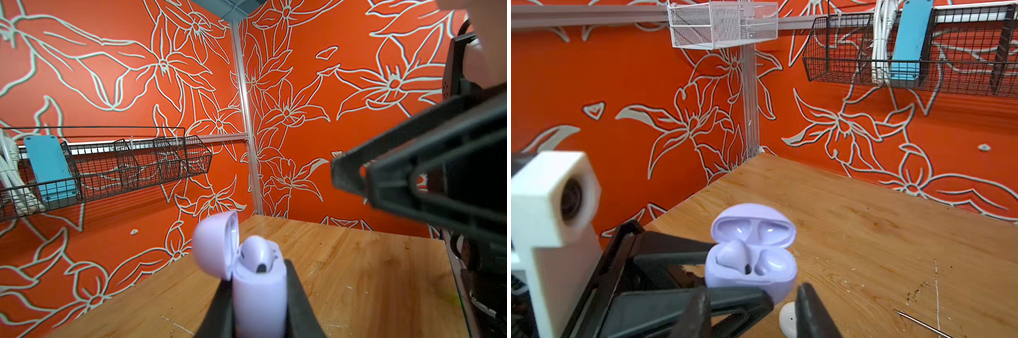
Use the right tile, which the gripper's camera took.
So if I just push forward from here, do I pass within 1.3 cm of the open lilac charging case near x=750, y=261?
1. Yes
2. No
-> 2
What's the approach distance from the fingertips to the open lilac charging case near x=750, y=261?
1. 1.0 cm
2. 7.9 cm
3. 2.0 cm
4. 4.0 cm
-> 4
